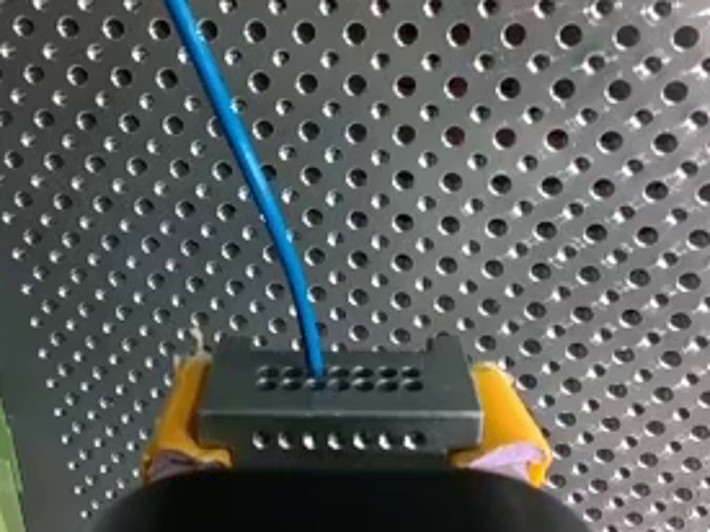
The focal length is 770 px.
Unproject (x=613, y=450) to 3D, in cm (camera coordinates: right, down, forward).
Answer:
(12.6, 9.0, 38.5)

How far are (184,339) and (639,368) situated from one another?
219mm

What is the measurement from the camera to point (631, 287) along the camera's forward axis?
1.115 ft

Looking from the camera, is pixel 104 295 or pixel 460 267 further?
pixel 104 295

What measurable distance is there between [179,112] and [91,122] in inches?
1.74

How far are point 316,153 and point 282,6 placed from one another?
6.1 centimetres

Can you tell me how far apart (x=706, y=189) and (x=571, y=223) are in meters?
0.05

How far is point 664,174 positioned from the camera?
0.31 m

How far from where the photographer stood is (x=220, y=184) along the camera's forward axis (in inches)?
13.59

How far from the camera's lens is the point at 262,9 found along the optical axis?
1.000 feet

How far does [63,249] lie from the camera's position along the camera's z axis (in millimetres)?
376

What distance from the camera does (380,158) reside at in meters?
0.33

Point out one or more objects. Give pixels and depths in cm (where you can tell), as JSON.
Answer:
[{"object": "cable", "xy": [231, 138]}, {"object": "bench", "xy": [615, 202], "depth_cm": 32.2}, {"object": "connector", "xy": [342, 401]}]

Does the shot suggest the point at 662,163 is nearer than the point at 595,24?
No

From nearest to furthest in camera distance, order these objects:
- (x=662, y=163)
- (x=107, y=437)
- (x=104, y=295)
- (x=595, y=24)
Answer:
(x=595, y=24)
(x=662, y=163)
(x=104, y=295)
(x=107, y=437)

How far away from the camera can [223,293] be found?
37.4 cm

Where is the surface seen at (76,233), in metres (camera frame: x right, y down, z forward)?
(-0.136, -0.016, 0.375)

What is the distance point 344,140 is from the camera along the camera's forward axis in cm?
32.6
